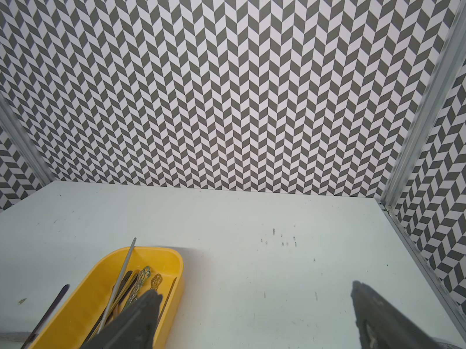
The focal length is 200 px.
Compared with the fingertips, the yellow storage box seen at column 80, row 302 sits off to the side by 0.275 metres left.
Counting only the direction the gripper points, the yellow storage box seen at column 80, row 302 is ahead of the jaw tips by 0.146 metres.
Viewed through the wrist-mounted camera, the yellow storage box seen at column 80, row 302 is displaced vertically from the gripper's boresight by 0.228 metres down.
